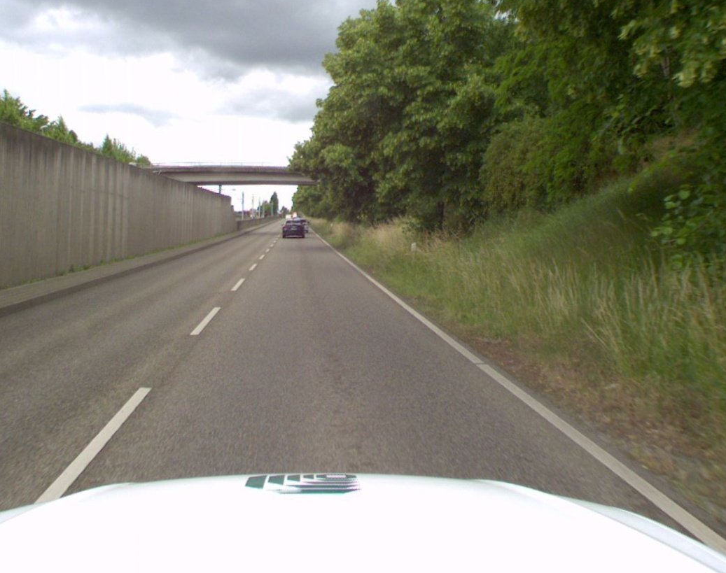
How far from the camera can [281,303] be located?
12815 mm

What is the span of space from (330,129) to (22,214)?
10.5 m

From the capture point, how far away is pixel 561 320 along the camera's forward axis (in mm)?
8570

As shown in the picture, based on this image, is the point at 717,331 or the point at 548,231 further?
the point at 548,231

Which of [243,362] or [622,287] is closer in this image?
[243,362]

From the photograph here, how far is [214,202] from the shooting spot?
47583mm

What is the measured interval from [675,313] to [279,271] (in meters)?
14.8

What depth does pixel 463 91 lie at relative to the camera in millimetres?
18400

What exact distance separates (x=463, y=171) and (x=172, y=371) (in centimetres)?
1468

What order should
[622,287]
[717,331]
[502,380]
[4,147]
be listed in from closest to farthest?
[717,331]
[502,380]
[622,287]
[4,147]

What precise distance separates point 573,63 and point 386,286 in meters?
6.58

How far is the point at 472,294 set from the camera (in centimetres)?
1227

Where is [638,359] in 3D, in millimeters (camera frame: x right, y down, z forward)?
(2512, 638, 6742)

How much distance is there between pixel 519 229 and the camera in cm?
1642

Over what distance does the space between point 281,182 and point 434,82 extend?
49.1 metres

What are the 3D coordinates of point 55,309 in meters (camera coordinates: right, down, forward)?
(-5.50, 0.40, 11.64)

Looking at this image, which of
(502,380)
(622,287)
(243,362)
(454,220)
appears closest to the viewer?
(502,380)

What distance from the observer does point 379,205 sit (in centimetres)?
3276

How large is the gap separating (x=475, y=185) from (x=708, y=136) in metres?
11.8

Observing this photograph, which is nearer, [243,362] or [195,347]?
[243,362]

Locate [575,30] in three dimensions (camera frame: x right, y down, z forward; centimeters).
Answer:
(233, -284, 761)

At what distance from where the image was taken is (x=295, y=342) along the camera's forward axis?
8621mm

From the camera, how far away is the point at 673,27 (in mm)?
5454
